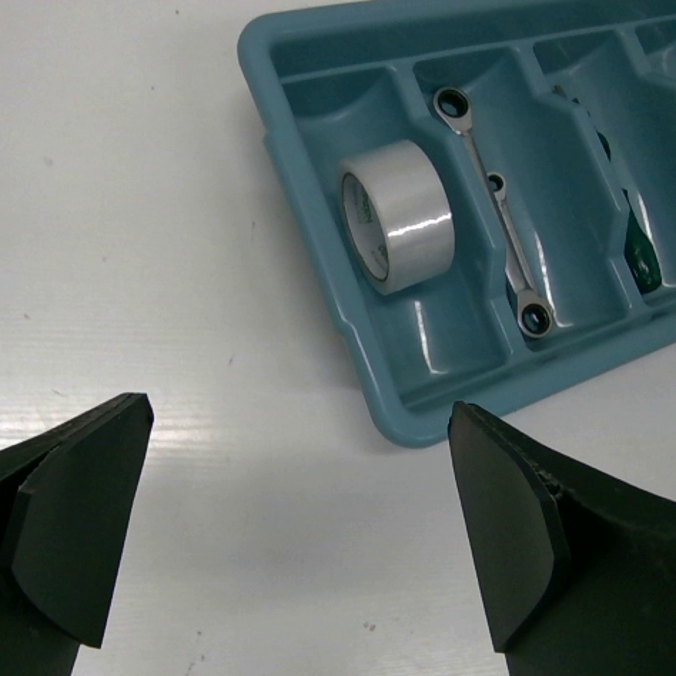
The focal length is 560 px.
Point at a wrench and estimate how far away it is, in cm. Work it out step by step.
Location: (452, 106)
Endpoints: (448, 88), (543, 335)
Size in pixels = sqrt((543 - 448)^2 + (335 - 88)^2) = 265 px
Actual size ≈ 22.9 cm
Distance from the camera = focal length * actual size / size in pixels = 560 * 22.9 / 265 = 48.4 cm
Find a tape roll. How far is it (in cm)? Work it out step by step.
Location: (395, 210)
Endpoints: (375, 151), (420, 281)
Size in pixels = sqrt((420 - 375)^2 + (281 - 151)^2) = 138 px
Actual size ≈ 9.1 cm
Distance from the camera = focal length * actual size / size in pixels = 560 * 9.1 / 138 = 36.9 cm
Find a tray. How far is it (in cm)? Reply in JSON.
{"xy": [361, 63], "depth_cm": 41.8}
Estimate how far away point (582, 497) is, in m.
0.080
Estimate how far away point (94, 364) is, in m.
0.378
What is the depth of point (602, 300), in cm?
45.6
